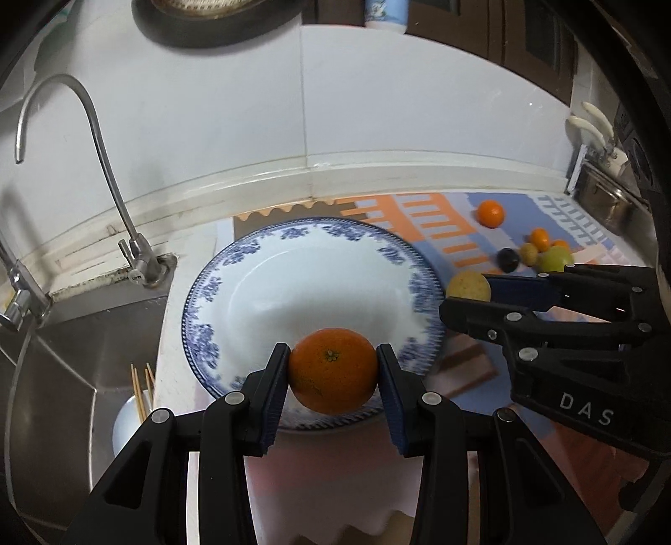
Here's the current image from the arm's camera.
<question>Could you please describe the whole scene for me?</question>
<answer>This is a kitchen counter beside a metal sink, seen from a wrist or hand-held camera with black gripper parts in view. A round orange fruit sits between the gripper's fingers, in front of a patterned plate. More fruit-like items lie on a colourful surface to the right, and there are white tiles on the wall behind.</answer>
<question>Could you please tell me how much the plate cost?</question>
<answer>Sorry, the photo can't tell.</answer>
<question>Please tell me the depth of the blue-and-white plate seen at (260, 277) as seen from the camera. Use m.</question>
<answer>About 0.229 meters.</answer>
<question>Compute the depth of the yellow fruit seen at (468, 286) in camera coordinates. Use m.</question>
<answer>About 0.131 meters.</answer>
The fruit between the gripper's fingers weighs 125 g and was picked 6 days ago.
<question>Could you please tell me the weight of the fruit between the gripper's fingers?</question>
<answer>The fruit between the gripper's fingers weighs 125 g.</answer>
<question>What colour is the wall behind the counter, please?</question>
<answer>The wall behind the counter is white.</answer>
